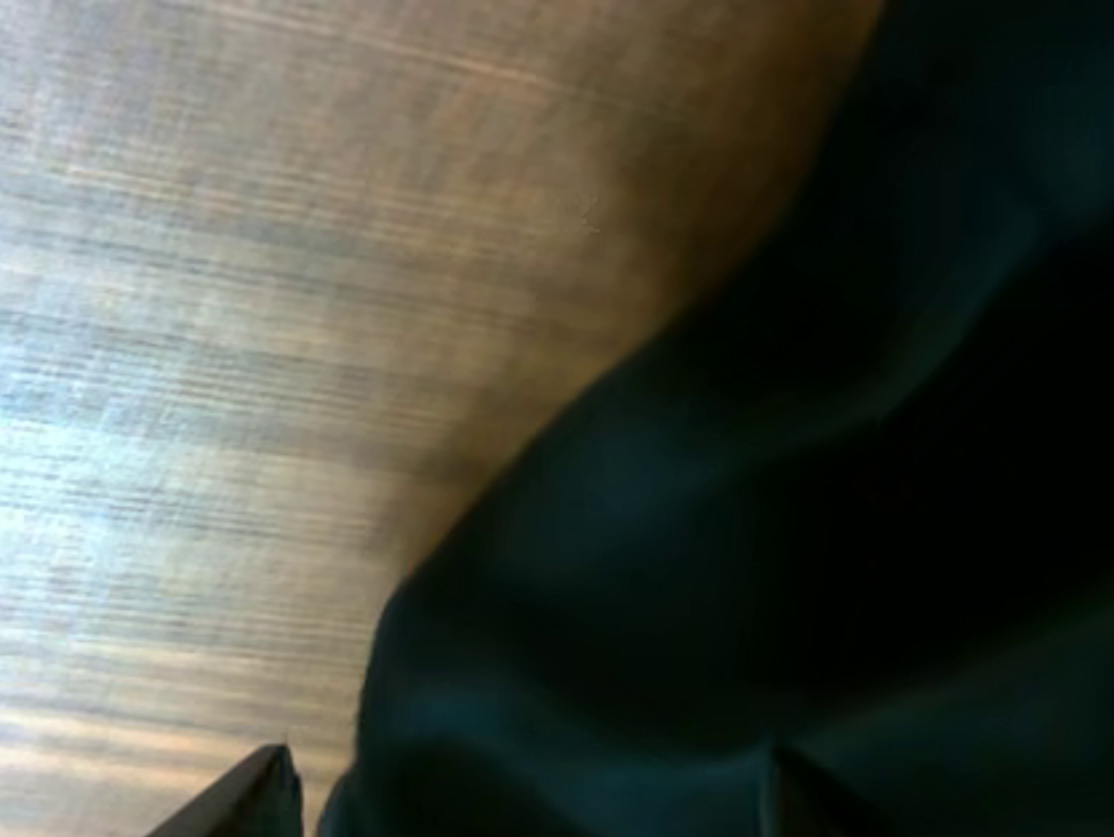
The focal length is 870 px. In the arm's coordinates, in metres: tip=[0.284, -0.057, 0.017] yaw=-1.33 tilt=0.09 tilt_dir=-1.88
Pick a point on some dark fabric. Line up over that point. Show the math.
Dark fabric: at (947, 529)
Spot straight below the gripper: (518, 660)
Gap right in the picture ≈ 0.057 m
Gap up in the picture ≈ 0.017 m
Picture right, in the arm's axes = (cos(yaw), sin(yaw)) = (cos(-1.33), sin(-1.33)) = (0.238, -0.971)
Picture up, in the arm's axes = (-sin(yaw), cos(yaw)) = (0.971, 0.238)
Move = gap right × picture right + gap up × picture up = 0.057 × (0.238, -0.971) + 0.017 × (0.971, 0.238) = (0.030, -0.051) m
New position = tip + move = (0.284, -0.057) + (0.030, -0.051) = (0.314, -0.108) m
Length of the move = √(0.030² + (-0.051)²) = 0.059 m
Lined up before moving (within 0.02 m)? 0.059 ≥ 0.02, so no
